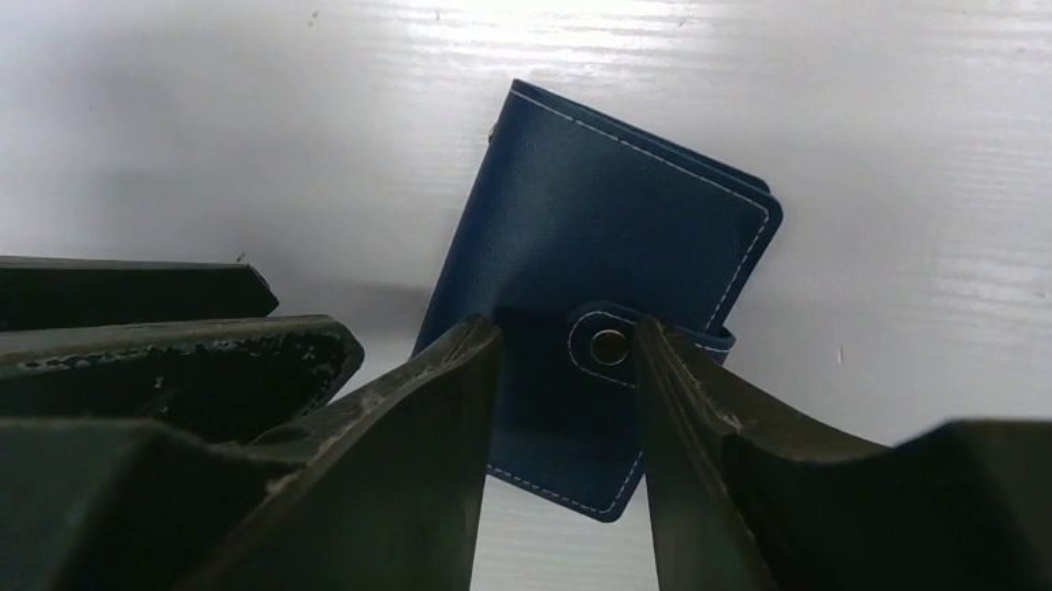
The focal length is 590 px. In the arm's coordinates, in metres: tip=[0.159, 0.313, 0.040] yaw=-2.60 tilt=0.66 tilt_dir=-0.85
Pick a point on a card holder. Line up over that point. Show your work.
Card holder: pixel (614, 231)
Going straight down, the gripper lands at: (571, 319)
Error right in the picture: about 0.011 m
Error up in the picture: about 0.024 m
Picture right, in the arm's axes = (cos(yaw), sin(yaw)) = (cos(-2.60), sin(-2.60)) = (-0.857, -0.516)
Picture up, in the arm's axes = (-sin(yaw), cos(yaw)) = (0.516, -0.857)
Move = error right * picture right + error up * picture up = 0.011 * (-0.857, -0.516) + 0.024 * (0.516, -0.857) = (0.003, -0.026) m
Goal = tip + move = (0.159, 0.313) + (0.003, -0.026) = (0.162, 0.287) m
Distance to move = sqrt(0.003^2 + (-0.026)^2) = 0.026 m
Lined up to begin with (within 0.02 m)? 0.026 >= 0.02, so no
